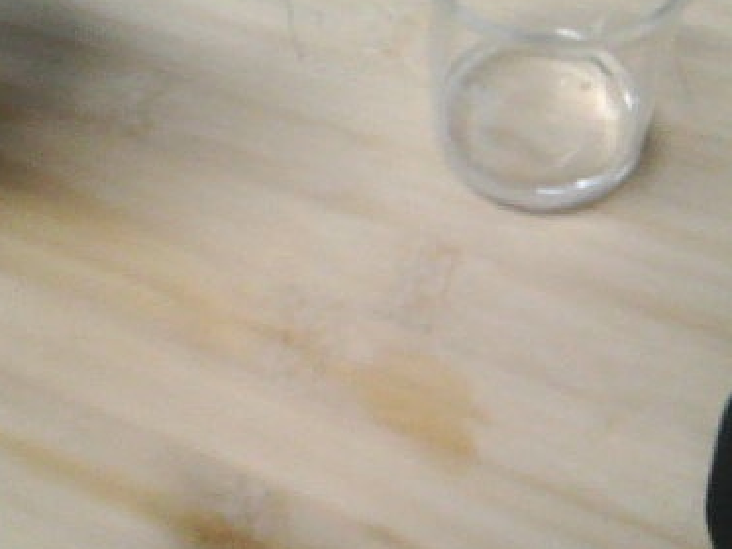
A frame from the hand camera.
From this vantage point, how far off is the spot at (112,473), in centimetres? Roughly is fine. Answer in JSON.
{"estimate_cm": 18}

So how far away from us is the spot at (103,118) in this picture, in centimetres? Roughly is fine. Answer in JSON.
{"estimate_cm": 22}

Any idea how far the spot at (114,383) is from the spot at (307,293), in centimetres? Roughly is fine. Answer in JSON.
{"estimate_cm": 4}

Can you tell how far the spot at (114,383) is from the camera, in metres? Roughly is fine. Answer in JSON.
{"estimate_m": 0.19}

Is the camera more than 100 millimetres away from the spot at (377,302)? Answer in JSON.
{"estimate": true}

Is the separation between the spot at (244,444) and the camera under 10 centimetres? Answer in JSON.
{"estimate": false}

